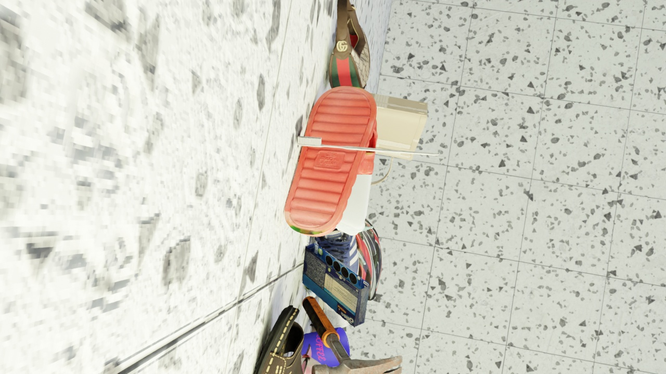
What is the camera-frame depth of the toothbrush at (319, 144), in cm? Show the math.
Edge pixels: (296, 142), (439, 154)
True size parallel to the image plane: about 18.3 cm
Size in pixels = sqrt((439 - 296)^2 + (154 - 142)^2) = 144 px
Focal length: about 480 px
Distance from the camera = focal length * true size / size in pixels = 480 * 18.3 / 144 = 61.0 cm
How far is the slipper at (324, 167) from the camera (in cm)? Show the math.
Edge pixels: (343, 86), (320, 236)
True size parallel to the image plane: about 20.8 cm
Size in pixels = sqrt((343 - 320)^2 + (236 - 86)^2) = 152 px
Distance from the camera = focal length * true size / size in pixels = 480 * 20.8 / 152 = 65.7 cm
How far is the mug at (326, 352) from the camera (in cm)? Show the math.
Edge pixels: (301, 350), (349, 350)
True size parallel to the image plane: about 10.7 cm
Size in pixels = 349 - 301 = 48 px
Distance from the camera = focal length * true size / size in pixels = 480 * 10.7 / 48 = 107.0 cm
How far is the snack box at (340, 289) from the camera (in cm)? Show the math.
Edge pixels: (304, 258), (366, 310)
True size parallel to the image plane: about 14.1 cm
Size in pixels = sqrt((366 - 304)^2 + (310 - 258)^2) = 81 px
Distance from the camera = focal length * true size / size in pixels = 480 * 14.1 / 81 = 83.6 cm
